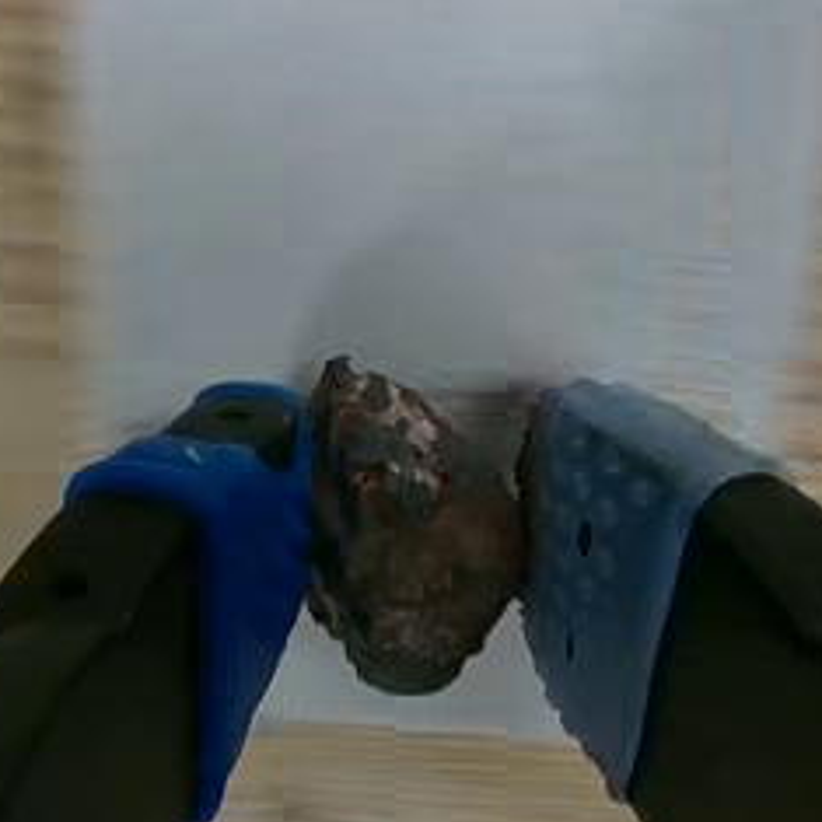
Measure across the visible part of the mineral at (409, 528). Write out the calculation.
Real size ≈ 2.1 cm
Endpoints: (311, 522), (524, 537)
Size in the image = √((524 - 311)² + (537 - 522)²) = 214 px
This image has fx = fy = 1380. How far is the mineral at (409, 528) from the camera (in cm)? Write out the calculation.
Distance from the camera = focal length · real size / size in the image = 1380 · 2.1 / 214 = 13.5 cm
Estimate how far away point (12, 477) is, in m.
0.140
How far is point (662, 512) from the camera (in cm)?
11.0
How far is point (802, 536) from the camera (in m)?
0.105
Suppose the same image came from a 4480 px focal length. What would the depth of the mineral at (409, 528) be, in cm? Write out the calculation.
Distance from the camera = focal length · real size / size in the image = 4480 · 2.1 / 214 = 44.0 cm
